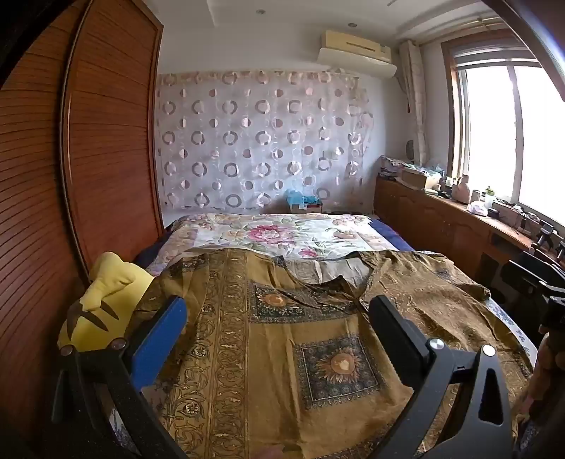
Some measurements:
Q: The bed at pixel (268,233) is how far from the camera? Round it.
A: Somewhere near 124 cm.
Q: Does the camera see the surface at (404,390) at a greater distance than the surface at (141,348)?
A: yes
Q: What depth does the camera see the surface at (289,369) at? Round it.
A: It's 22 cm away.
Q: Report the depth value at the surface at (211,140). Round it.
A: Somewhere near 181 cm.
